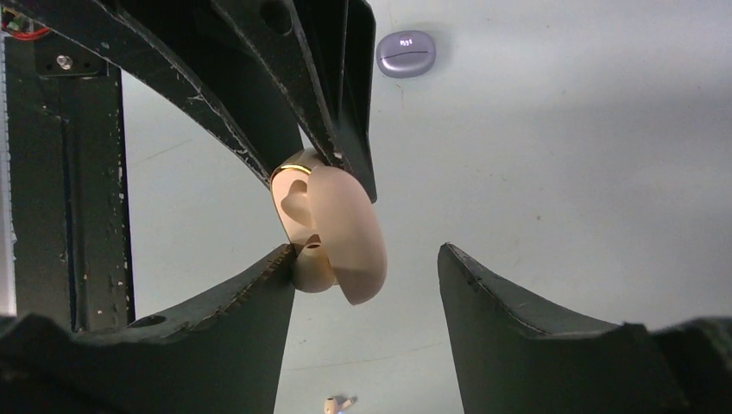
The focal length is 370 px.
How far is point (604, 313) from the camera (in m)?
0.42
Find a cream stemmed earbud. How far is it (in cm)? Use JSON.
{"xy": [321, 200], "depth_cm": 11.4}
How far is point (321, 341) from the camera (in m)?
0.41
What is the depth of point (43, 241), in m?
0.40
